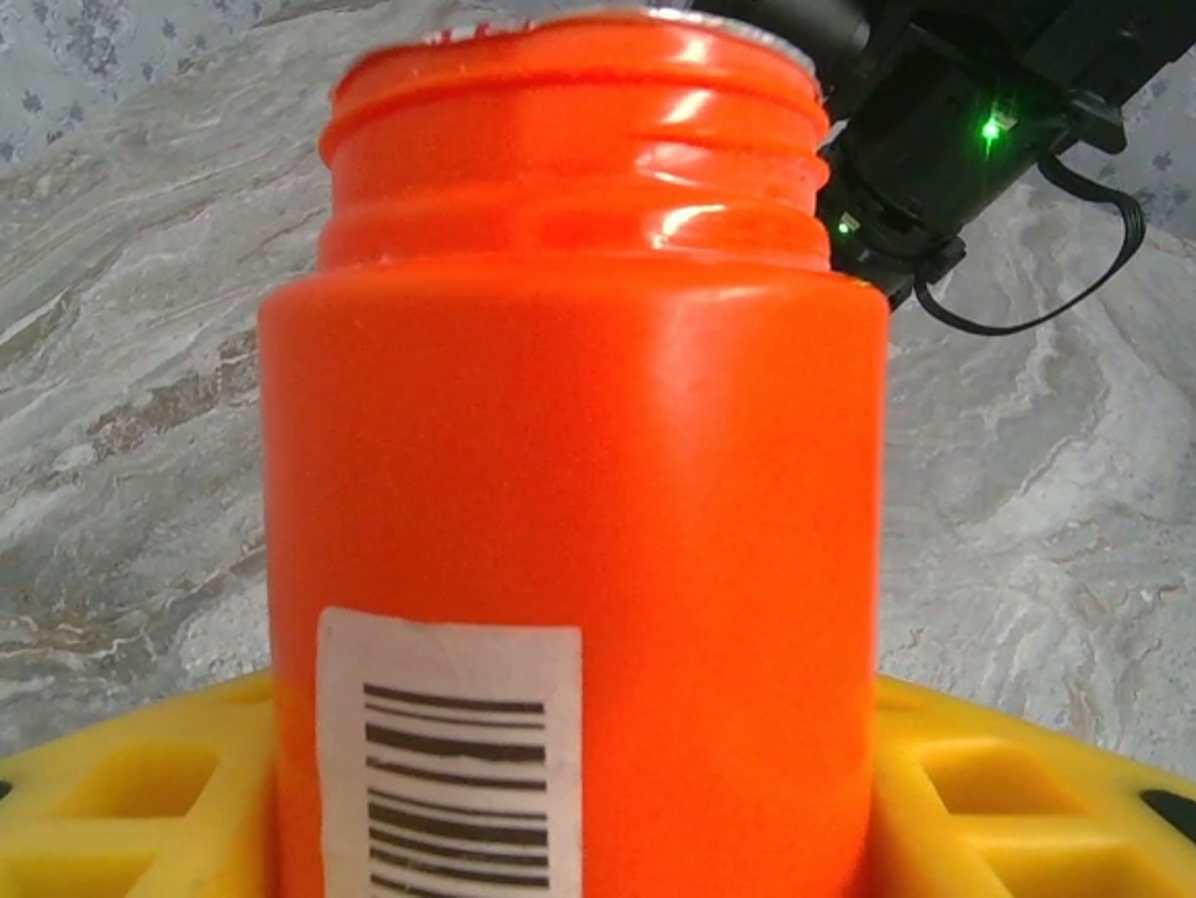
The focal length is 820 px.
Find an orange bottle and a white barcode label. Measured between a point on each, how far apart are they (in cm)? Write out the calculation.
Orange bottle: at (573, 370), depth ≈ 5.0 cm
White barcode label: at (448, 722), depth ≈ 5.3 cm
Offset in the image plane ≈ 2.4 cm
Depth offset = 5.3 - 5.0 = 0.3 cm
Total distance = sqrt(offset in the image plane^2 + depth offset^2) = sqrt(2.4^2 + 0.3^2) = 2.4 cm
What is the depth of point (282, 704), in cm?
6.2
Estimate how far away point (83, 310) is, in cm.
41.5
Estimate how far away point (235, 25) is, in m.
0.621
